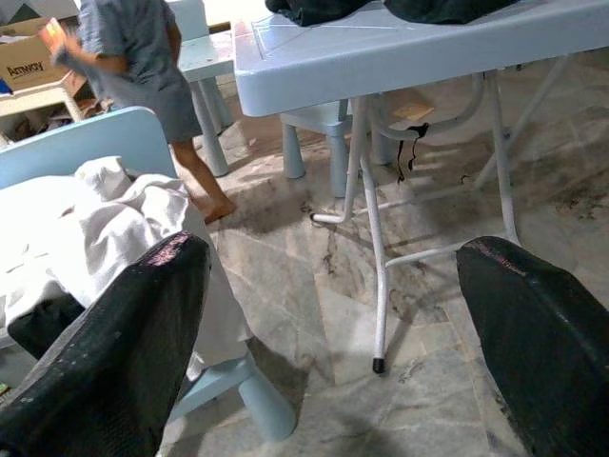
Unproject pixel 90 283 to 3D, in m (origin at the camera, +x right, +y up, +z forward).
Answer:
(-0.192, -0.055, 0.347)

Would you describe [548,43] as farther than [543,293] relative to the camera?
Yes

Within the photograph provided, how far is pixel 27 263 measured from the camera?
1.244ft

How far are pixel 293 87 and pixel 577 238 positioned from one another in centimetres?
107.0

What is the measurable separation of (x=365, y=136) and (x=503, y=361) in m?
0.718

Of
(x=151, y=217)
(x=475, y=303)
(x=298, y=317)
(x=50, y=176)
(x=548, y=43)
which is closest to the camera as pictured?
(x=475, y=303)

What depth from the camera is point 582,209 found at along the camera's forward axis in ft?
3.744

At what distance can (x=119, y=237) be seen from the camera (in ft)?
1.255

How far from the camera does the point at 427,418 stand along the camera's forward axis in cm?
78.4

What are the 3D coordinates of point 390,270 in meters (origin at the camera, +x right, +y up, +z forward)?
(0.243, -0.135, 1.082)

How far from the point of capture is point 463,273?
98 millimetres

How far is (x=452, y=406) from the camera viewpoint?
0.792 m

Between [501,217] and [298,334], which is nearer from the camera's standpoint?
[298,334]

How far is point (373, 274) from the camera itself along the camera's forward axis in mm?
1082

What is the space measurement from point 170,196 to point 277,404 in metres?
0.495

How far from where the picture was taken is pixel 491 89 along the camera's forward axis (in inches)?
33.20

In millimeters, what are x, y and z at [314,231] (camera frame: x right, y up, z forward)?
(34, -29, 1256)

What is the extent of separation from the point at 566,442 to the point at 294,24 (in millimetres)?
457

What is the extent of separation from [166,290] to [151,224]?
37.8 centimetres

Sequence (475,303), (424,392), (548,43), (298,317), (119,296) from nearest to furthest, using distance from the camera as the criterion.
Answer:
(119,296), (475,303), (548,43), (424,392), (298,317)

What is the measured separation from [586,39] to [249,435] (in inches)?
33.74

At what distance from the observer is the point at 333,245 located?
3.925 feet

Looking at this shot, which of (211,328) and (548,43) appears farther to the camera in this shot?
(211,328)
